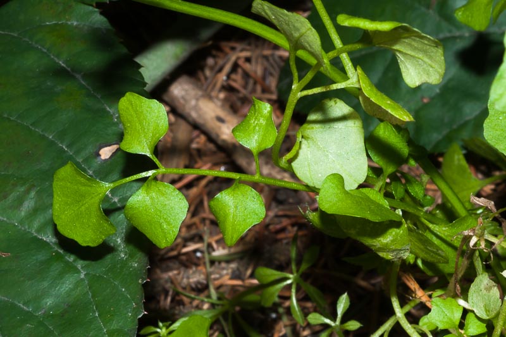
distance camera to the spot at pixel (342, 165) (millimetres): 259
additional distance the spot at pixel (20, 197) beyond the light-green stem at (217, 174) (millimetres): 60
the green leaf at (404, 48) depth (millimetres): 238
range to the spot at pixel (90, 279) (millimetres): 295
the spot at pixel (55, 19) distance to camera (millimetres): 354
